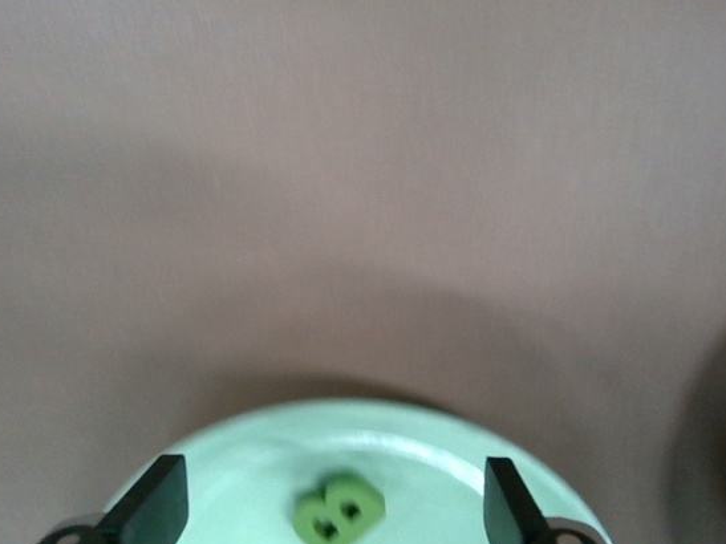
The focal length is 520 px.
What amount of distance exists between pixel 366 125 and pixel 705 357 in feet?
0.469

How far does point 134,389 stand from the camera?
185mm

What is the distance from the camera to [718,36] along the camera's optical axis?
0.159 metres

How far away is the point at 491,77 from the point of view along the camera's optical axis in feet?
0.534

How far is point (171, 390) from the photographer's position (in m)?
0.185

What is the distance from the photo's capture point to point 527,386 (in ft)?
0.595

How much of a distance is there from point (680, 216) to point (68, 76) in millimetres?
204

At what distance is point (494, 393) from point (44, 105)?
0.179 metres

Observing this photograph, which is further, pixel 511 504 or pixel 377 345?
pixel 377 345

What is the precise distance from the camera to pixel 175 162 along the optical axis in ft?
0.558

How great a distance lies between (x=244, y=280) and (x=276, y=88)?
0.064 m

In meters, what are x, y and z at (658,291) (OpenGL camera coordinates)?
(0.101, -0.007, -0.174)

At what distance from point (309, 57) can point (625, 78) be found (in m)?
0.099

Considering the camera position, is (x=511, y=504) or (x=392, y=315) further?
(x=392, y=315)

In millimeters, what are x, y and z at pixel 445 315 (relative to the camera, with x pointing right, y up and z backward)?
(28, -15, -177)

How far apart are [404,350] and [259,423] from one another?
55 mm

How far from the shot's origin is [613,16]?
159 mm

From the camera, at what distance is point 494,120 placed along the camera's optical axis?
0.542 feet

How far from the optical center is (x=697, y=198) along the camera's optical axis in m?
0.168

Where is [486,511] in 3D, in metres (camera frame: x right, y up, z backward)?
(0.035, -0.069, -0.144)

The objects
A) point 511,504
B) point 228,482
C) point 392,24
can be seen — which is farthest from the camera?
point 228,482

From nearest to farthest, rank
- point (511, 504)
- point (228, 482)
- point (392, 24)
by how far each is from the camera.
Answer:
point (511, 504) < point (392, 24) < point (228, 482)
